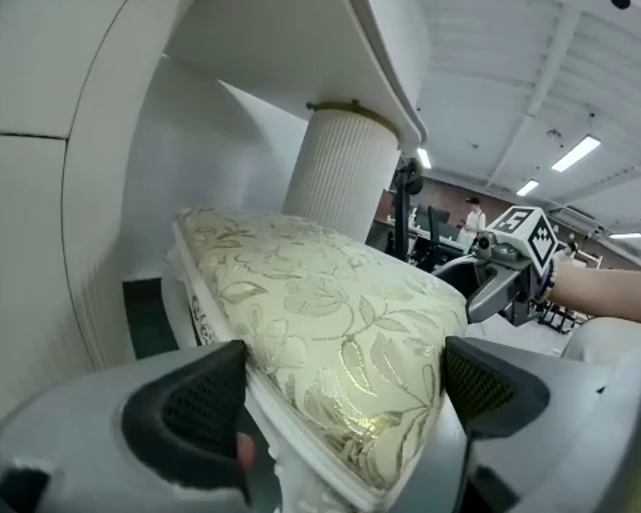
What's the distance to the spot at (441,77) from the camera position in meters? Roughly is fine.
~1.8 metres
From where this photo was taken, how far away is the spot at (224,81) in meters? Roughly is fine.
~0.5 metres
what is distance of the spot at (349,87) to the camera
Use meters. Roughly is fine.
~0.3 metres
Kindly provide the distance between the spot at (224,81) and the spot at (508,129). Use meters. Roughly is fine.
~3.9 metres
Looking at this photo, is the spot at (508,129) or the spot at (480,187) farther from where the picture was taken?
the spot at (480,187)
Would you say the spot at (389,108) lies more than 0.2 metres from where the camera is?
yep
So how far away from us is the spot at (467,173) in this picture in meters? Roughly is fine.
~4.3 metres
